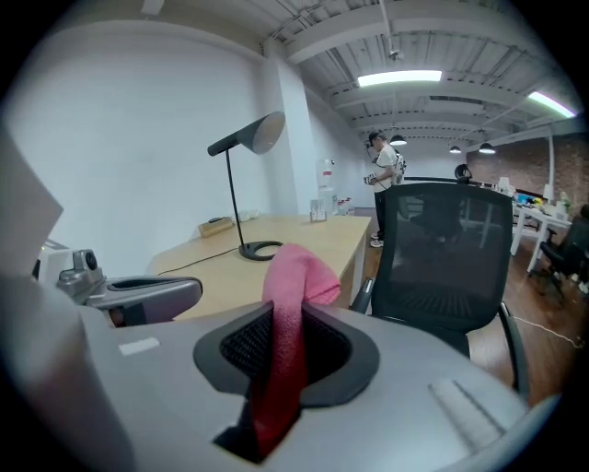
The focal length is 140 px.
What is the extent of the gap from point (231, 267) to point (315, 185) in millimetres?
1528

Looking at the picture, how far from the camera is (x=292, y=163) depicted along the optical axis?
52.41 inches

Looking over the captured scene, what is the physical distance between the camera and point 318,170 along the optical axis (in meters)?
2.025

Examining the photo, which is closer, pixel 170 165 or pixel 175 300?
pixel 175 300

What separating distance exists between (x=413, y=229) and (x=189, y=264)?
894mm

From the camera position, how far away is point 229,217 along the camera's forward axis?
103.2 centimetres

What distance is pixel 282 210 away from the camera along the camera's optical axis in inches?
62.84

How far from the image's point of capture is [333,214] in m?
2.161

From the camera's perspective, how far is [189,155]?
79.4 centimetres

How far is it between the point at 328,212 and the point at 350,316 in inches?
84.41

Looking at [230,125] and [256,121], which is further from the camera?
[230,125]

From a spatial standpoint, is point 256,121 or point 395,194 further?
point 395,194

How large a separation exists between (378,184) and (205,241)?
201.5 cm

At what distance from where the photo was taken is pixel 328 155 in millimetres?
2486

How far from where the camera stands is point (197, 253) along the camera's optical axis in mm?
642

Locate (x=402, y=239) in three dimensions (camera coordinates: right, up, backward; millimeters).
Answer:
(374, -23, -395)

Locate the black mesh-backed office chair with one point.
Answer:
(446, 253)

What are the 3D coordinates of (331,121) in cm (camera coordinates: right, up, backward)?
(89.6, 247.3, -255.1)
